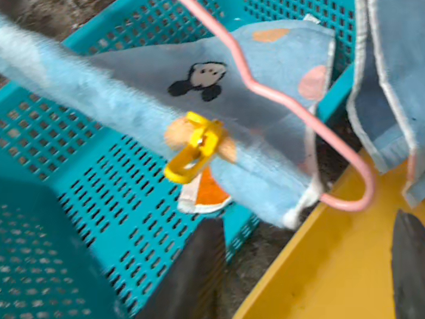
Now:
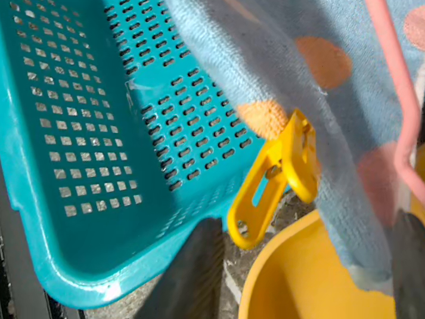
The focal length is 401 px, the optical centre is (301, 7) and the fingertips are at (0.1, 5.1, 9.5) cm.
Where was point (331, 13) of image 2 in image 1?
[241, 101]
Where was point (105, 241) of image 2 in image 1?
out of view
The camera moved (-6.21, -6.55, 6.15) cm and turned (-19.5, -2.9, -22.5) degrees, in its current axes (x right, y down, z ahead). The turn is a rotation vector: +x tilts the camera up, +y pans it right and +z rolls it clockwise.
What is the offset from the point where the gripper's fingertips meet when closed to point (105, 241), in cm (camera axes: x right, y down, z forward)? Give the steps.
Same point in image 1: out of view, so can't triangulate
Estimated depth ≈ 22.9 cm
Right of the camera ≈ -11.3 cm
Down from the camera ≈ 12.5 cm
From the fingertips = (right, down, depth) − fingertips = (-11.3, 12.5, 22.9) − (0.1, 5.1, 9.5) = (-11.4, 7.4, 13.4) cm
Between the fingers? no
